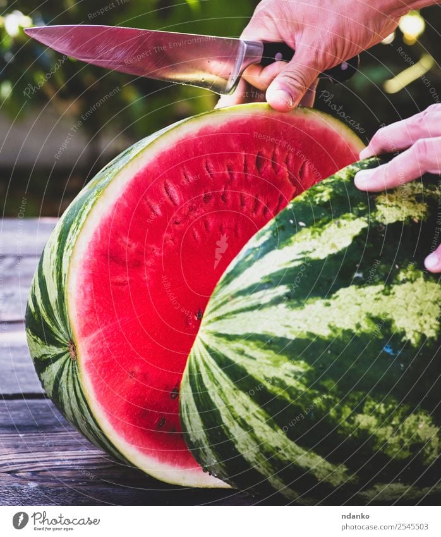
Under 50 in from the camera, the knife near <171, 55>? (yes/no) yes
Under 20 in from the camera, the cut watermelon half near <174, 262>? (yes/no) no
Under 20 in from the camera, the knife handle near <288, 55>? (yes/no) no
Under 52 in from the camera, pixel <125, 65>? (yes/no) yes
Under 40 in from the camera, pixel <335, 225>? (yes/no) yes
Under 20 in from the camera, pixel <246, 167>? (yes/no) no
